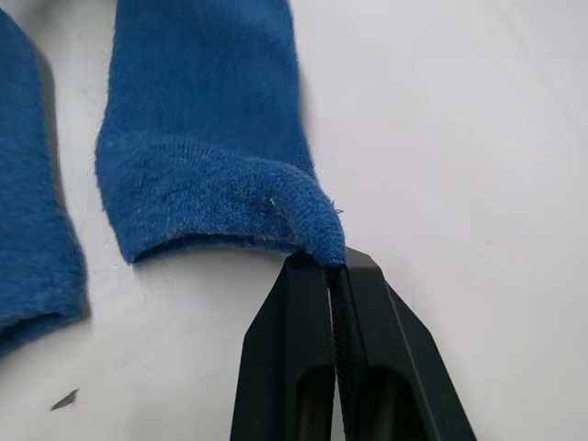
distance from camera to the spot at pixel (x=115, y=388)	0.101 meters
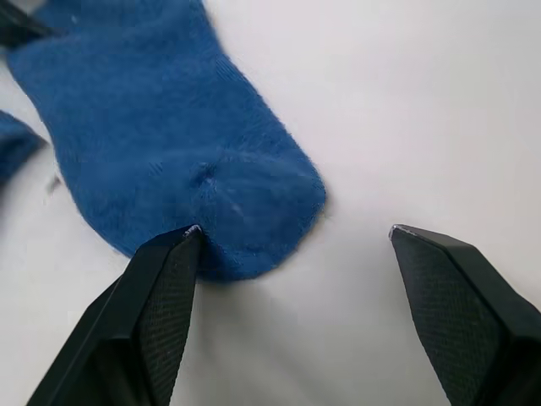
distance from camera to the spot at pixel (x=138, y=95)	0.126 meters
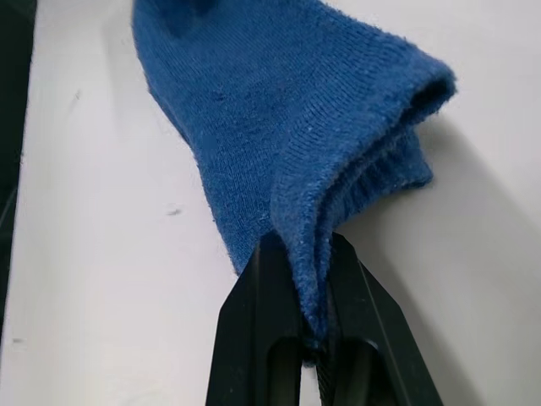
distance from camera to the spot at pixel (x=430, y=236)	0.096 meters
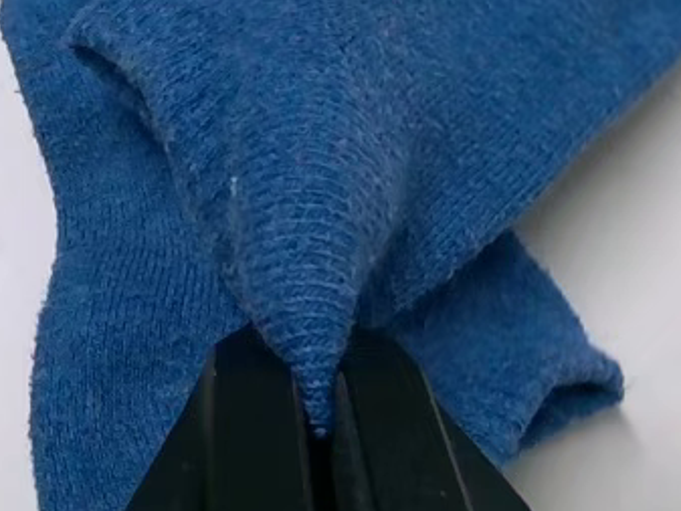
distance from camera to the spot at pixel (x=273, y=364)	0.077 meters
